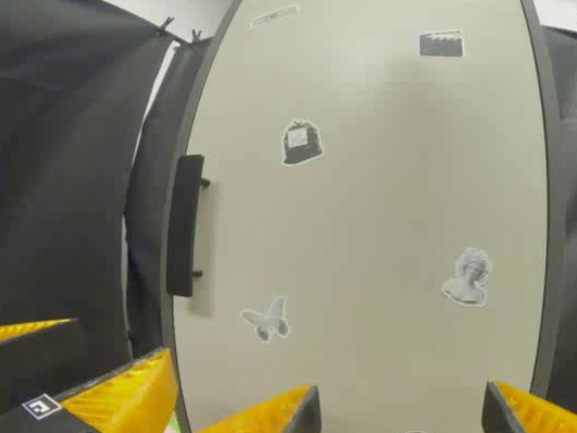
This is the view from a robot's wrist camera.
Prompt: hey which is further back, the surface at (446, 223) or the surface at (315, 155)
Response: The surface at (315, 155)

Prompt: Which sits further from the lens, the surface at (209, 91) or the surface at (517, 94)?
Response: The surface at (209, 91)

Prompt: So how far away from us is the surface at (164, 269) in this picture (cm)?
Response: 31.8 centimetres

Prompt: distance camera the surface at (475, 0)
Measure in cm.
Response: 27.3 centimetres

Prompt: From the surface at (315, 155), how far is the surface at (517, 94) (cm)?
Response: 19.4 centimetres

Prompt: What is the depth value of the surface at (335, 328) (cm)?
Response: 28.4 centimetres

